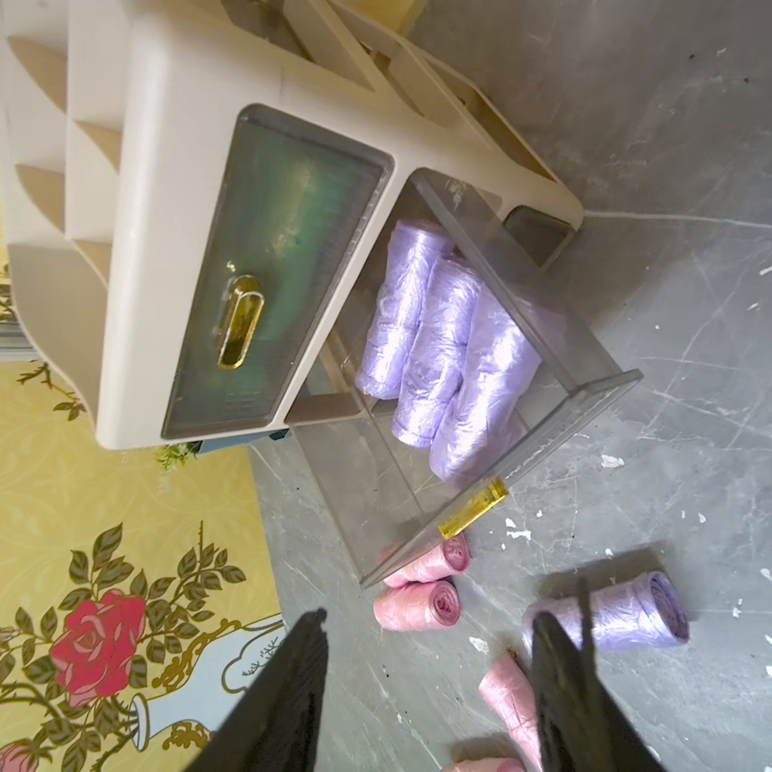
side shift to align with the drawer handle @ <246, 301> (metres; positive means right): -0.080
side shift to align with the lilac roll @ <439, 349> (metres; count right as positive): +0.012
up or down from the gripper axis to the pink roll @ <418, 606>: down
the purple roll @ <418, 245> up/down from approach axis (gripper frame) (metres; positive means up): +0.048
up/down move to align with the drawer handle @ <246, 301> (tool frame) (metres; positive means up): +0.031
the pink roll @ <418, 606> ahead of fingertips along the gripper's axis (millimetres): 207
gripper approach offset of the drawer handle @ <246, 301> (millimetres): 134
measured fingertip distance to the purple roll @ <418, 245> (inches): 7.3
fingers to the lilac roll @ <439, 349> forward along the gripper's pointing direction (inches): 6.2
